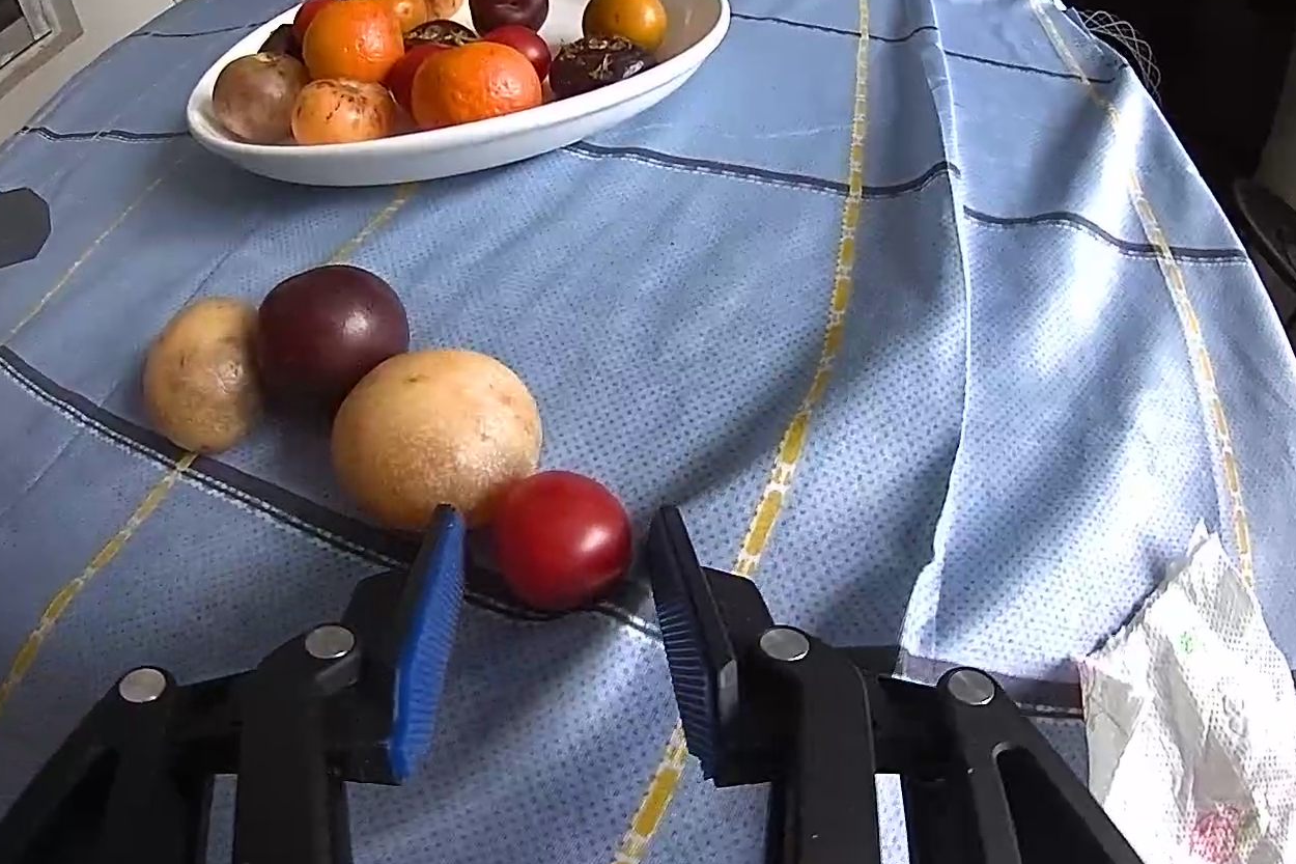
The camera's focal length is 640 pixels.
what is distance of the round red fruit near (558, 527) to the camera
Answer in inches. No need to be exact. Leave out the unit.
4
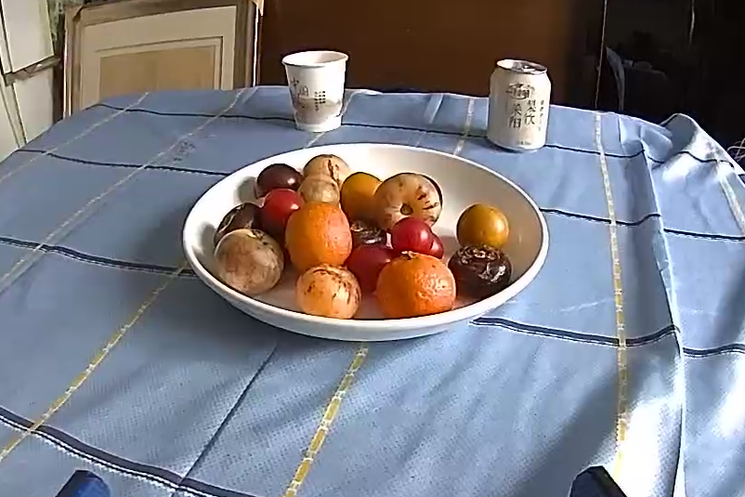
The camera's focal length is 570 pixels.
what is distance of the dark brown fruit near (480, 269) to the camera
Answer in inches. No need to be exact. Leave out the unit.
14
